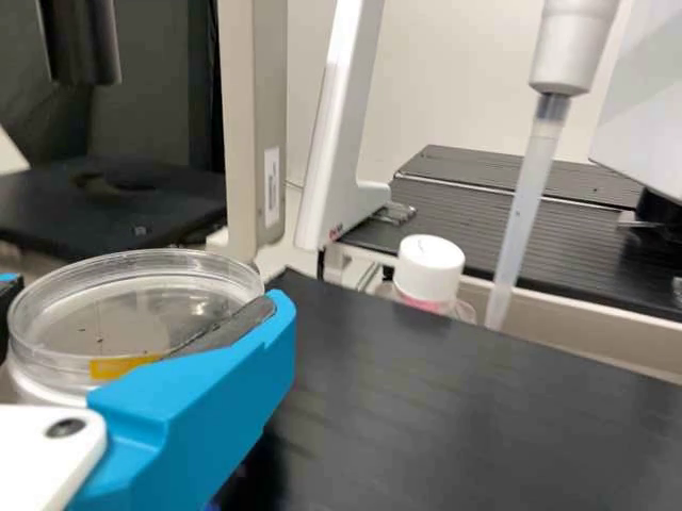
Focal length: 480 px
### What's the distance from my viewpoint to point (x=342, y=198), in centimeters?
~35.9 cm.

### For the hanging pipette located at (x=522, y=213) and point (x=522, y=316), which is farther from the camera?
Point (x=522, y=316).

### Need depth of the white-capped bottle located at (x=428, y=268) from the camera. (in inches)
~11.1 in.

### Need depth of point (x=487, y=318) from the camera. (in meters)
~0.313 m.

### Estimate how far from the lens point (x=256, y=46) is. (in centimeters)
~27.1 cm.

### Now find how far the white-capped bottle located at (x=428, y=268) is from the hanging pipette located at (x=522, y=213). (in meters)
~0.066 m.

